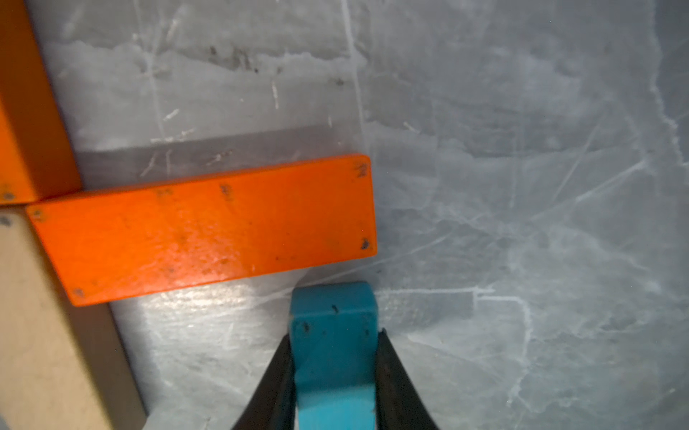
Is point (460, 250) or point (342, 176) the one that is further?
point (460, 250)

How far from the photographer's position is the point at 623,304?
0.112m

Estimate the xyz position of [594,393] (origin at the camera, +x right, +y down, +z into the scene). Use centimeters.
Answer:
(13.6, 9.0, 12.7)

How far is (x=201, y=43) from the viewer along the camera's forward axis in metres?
0.068

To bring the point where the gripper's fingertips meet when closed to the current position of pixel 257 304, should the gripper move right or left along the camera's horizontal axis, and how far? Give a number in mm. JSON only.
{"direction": "left", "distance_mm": 31}

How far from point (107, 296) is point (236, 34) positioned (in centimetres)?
8.0

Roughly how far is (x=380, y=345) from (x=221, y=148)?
0.081 m

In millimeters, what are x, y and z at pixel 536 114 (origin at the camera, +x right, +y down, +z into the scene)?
(69, -31, 84)

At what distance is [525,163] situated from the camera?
0.290 feet

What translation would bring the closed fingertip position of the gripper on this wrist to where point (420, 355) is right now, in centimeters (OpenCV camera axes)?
(3.6, 1.0, 1.2)

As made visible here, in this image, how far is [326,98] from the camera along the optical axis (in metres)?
0.076

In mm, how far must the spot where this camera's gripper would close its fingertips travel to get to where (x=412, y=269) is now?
41

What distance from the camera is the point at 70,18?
0.064m

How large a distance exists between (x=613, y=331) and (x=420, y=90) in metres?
0.145

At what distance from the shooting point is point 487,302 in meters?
0.103

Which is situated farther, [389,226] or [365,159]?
[389,226]

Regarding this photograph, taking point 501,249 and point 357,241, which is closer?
point 357,241

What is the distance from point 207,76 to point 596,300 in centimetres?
17.8

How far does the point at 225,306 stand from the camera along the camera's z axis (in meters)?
0.091

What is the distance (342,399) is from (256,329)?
0.040 meters

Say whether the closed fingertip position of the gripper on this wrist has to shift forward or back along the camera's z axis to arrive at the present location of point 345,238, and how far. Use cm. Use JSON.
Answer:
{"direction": "back", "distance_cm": 2.2}

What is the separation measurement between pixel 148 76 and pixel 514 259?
0.464 feet

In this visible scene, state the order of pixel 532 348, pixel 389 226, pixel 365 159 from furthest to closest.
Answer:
1. pixel 532 348
2. pixel 389 226
3. pixel 365 159

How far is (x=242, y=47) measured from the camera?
7.0 centimetres

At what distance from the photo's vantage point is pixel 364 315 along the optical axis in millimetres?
79

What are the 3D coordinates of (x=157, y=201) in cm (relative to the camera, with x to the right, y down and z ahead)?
(-4.9, -0.2, 6.5)

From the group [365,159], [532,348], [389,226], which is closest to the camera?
[365,159]
